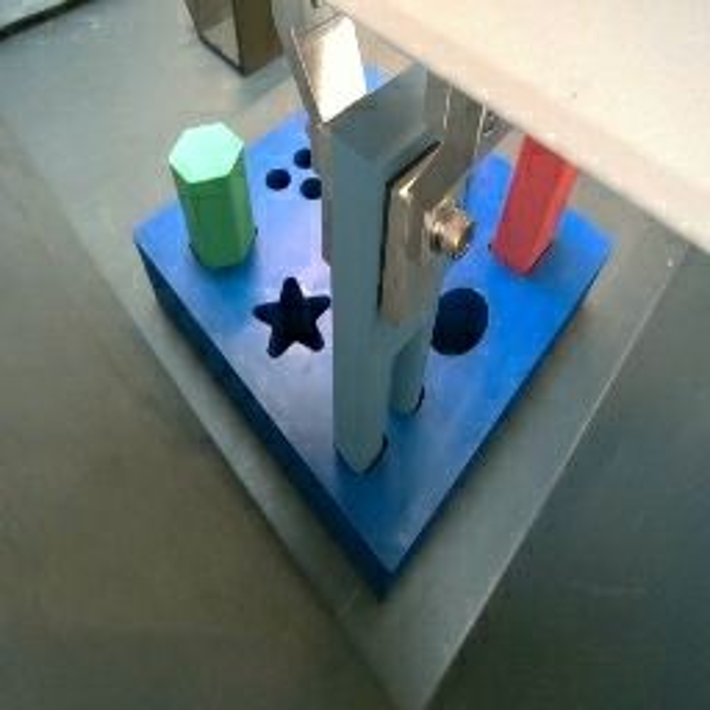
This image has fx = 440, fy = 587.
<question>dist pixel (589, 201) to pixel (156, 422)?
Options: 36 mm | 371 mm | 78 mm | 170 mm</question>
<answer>371 mm</answer>
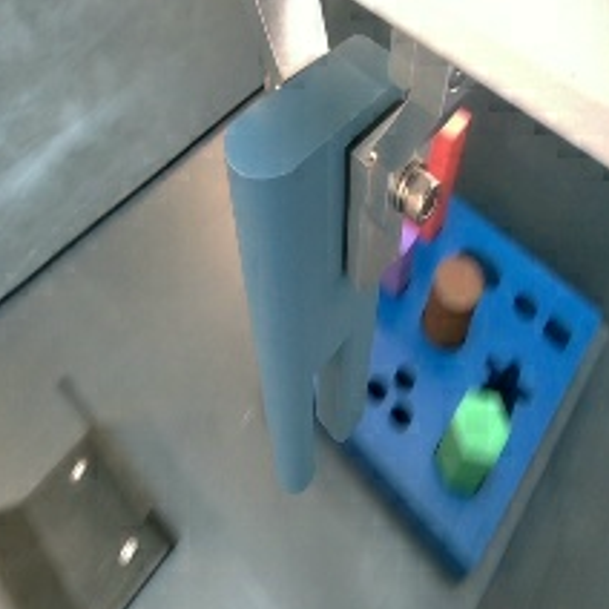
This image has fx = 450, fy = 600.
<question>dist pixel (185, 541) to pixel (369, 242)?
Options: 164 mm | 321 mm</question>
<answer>321 mm</answer>
